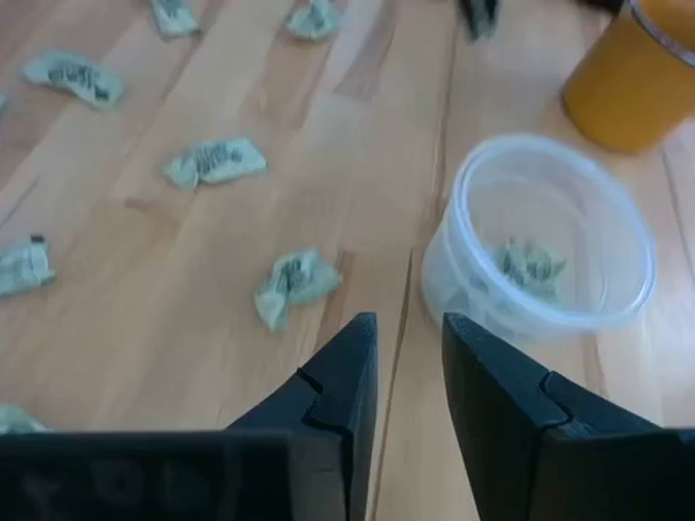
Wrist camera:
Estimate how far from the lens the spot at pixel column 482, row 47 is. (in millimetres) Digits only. 420
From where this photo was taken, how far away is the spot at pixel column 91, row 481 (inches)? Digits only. 1.5
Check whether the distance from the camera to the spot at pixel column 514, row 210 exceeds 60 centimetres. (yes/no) No.
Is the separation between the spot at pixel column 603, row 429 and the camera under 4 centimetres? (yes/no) No.
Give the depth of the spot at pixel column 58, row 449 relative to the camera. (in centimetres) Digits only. 3.7
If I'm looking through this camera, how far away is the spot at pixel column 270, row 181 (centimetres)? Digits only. 29.2
